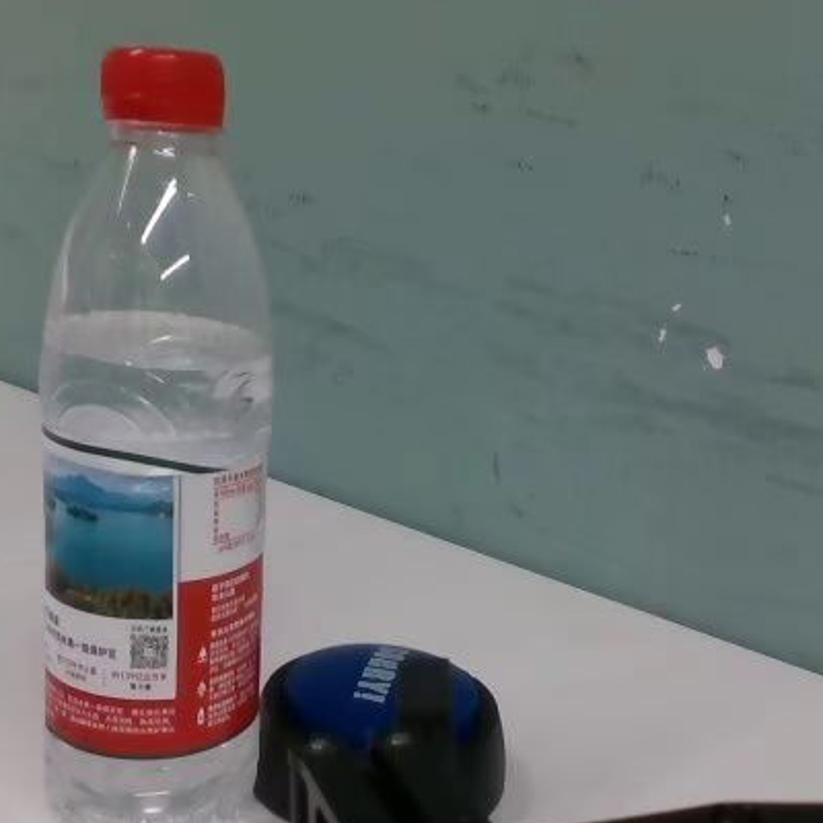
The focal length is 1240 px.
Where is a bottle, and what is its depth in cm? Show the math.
Location: (157, 319)
Edge pixels: (46, 452), (266, 452)
Size in pixels = 266 − 46 = 220 px
True size ≈ 5.9 cm
Depth = focal length × true size / size in pixels = 1240 × 5.9 / 220 = 33.3 cm
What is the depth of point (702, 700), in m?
0.501
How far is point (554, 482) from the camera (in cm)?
60.5
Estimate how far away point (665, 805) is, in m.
0.425
